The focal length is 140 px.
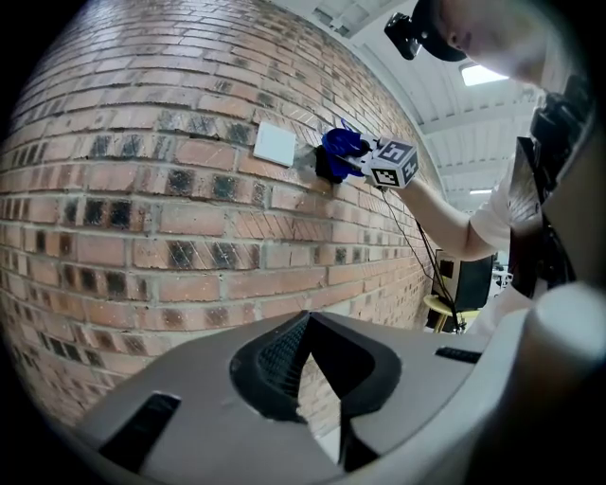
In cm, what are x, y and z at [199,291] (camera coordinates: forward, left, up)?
(21.1, 18.6, -8.9)

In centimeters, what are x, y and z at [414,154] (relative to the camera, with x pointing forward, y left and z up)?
(19.6, -19.6, 15.5)

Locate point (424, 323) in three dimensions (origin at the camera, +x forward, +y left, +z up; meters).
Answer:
(1.626, -1.834, -1.263)

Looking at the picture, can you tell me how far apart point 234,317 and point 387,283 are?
64.2 cm

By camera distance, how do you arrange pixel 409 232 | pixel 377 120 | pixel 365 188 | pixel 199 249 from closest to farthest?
pixel 199 249 → pixel 365 188 → pixel 377 120 → pixel 409 232

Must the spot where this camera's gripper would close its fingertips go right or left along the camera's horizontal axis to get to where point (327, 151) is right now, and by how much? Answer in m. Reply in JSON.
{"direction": "right", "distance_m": 0.044}

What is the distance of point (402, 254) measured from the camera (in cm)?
70.2

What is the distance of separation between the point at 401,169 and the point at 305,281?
12.16 inches

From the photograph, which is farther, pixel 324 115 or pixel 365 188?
pixel 365 188

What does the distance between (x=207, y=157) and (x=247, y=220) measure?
0.455ft

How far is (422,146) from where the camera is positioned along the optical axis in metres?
1.170

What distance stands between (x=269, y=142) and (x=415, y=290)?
1.323 m

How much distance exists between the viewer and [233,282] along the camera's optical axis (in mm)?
247

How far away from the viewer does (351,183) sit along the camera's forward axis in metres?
0.421

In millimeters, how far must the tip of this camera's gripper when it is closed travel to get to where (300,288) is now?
230

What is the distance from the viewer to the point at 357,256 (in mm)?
449

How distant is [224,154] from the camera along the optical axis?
0.222 m

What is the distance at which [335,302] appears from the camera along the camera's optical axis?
15.91 inches

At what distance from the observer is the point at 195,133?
0.186 m

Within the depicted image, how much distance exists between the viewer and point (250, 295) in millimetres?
265

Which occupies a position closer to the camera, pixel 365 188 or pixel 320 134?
pixel 320 134

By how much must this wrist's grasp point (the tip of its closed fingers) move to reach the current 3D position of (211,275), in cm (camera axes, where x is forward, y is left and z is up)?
(11.4, 17.3, -0.7)

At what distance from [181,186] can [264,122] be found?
0.695ft

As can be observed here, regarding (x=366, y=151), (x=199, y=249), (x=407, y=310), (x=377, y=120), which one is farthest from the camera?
(x=407, y=310)

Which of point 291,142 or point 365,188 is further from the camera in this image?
point 365,188

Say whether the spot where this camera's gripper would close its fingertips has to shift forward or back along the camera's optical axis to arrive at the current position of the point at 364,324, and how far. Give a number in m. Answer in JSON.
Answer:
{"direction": "back", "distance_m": 0.025}

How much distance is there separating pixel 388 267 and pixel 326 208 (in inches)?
17.84
